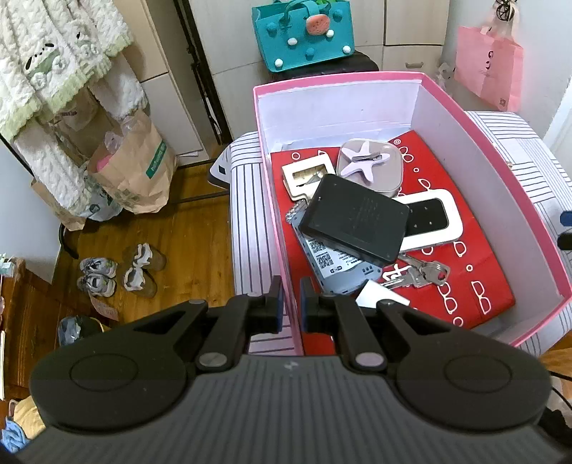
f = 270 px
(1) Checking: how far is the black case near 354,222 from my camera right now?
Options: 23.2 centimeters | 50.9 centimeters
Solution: 23.2 centimeters
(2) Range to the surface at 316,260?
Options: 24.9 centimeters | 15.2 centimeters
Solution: 24.9 centimeters
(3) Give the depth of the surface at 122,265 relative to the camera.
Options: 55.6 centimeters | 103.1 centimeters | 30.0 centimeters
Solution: 103.1 centimeters
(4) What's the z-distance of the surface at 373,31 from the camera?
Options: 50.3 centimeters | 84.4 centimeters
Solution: 84.4 centimeters
